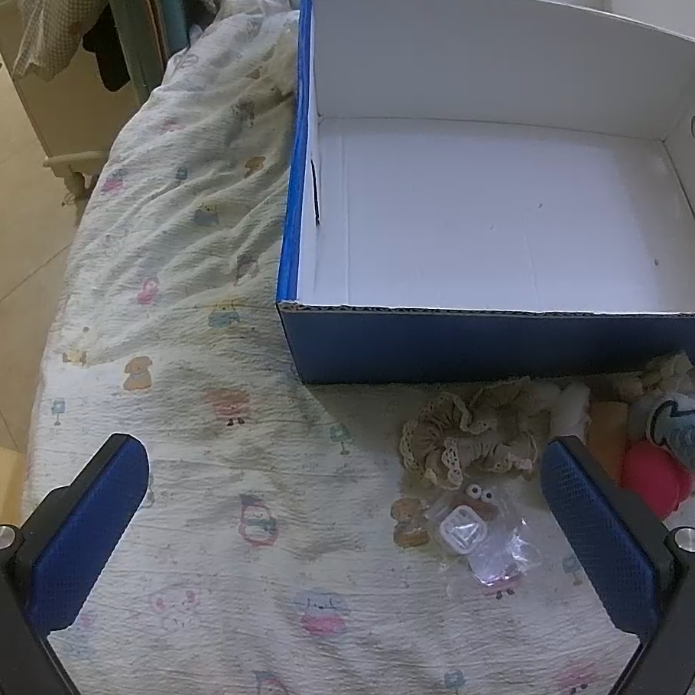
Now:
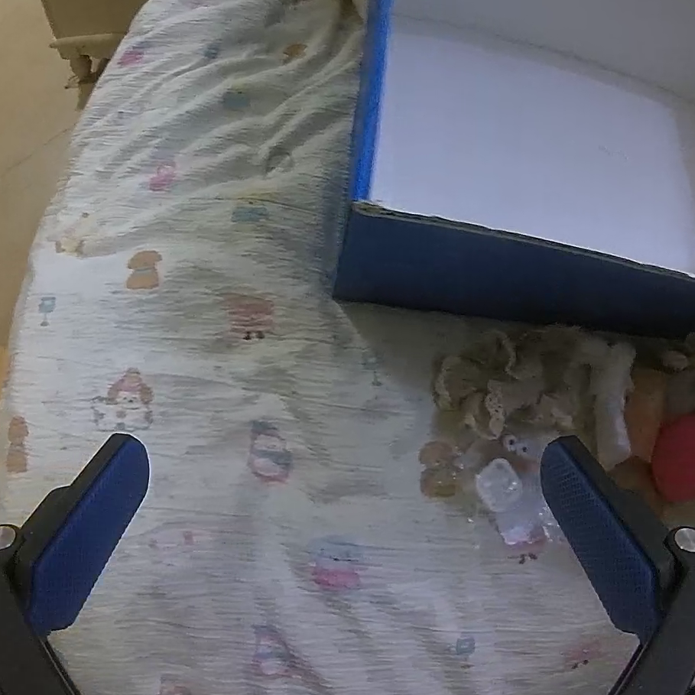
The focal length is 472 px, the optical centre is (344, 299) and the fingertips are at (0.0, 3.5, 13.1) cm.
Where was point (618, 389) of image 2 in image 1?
[576, 426]
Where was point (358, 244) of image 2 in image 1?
[300, 337]
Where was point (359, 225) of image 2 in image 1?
[287, 322]
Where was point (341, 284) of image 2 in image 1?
[303, 371]
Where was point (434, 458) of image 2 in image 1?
[406, 513]
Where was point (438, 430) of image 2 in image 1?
[406, 487]
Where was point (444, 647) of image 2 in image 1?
[434, 682]
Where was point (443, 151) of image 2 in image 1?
[389, 239]
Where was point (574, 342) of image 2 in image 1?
[526, 392]
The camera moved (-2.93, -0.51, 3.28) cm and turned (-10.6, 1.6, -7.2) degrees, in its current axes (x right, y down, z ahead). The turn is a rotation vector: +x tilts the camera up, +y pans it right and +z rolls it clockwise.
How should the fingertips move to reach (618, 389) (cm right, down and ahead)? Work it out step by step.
In image 1: (576, 426)
Lens distortion: too large to triangulate
Estimated depth ≈ 21.5 cm
Right of the camera ≈ 14.4 cm
Down from the camera ≈ 4.7 cm
From the fingertips = (right, down, depth) − fingertips = (14.4, 4.7, 21.5) − (0.0, 3.5, 13.1) = (14.4, 1.2, 8.4) cm
Is that point where the fingertips would close? no
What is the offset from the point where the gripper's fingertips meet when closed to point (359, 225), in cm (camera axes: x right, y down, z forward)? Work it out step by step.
In image 1: (287, 322)
Lens distortion: small
Without the rotation = (287, 322) rotated by (10.6, -1.6, 7.2) degrees = (276, 226)
Parallax in x = 276 − 359 = -83 px
Pixels from centre = 276 − 344 = -68 px
Depth = (focal length × move right − pixels from centre × move ahead) ÷ parallax = (472 × (-2.93) − (-68) × 3.28) ÷ (-83) = (-1382.96 − (-223.04)) ÷ (-83) = -1159.92 ÷ (-83) = 14.0 cm
Right of the camera = (x − centre x) × depth ÷ focal length = (359 − 344) × 14.0 ÷ 472 = 0.4 cm
Down from the camera = (y − centre y) × depth ÷ focal length = (225 − 299) × 14.0 ÷ 472 = -2.2 cm
From the fingertips = (right, down, depth) − fingertips = (0.4, -2.2, 14.0) − (0.0, 3.5, 13.1) = (0.4, -5.7, 0.9) cm
Is that point where the fingertips would close? no
